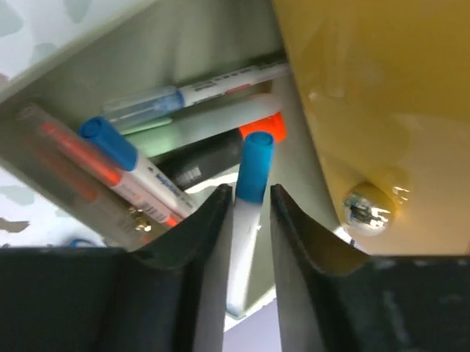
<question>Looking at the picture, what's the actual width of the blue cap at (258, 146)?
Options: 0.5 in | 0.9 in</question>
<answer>0.5 in</answer>
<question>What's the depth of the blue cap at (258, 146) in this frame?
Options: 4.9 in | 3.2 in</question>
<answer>4.9 in</answer>
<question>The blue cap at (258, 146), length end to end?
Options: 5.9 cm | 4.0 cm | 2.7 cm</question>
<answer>2.7 cm</answer>
